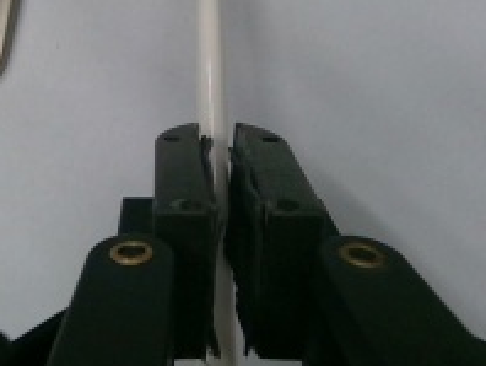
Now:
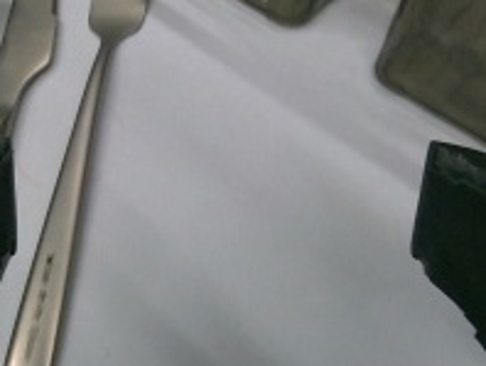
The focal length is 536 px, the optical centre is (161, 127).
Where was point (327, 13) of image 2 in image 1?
out of view
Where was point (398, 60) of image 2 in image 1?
out of view
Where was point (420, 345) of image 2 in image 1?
[361, 29]
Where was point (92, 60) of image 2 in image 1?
out of view
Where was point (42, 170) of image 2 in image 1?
out of view
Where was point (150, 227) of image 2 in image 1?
out of view
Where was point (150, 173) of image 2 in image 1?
out of view
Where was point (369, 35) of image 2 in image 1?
out of view
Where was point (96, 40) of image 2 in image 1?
out of view
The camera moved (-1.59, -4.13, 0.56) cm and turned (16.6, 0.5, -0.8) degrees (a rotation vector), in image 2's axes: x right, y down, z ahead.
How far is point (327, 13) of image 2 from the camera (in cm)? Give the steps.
Match in image 1: out of view, so can't triangulate
Depth by eye ≈ 21.8 cm
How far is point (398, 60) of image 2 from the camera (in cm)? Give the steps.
Match in image 1: out of view, so can't triangulate
Depth by eye ≈ 18.3 cm
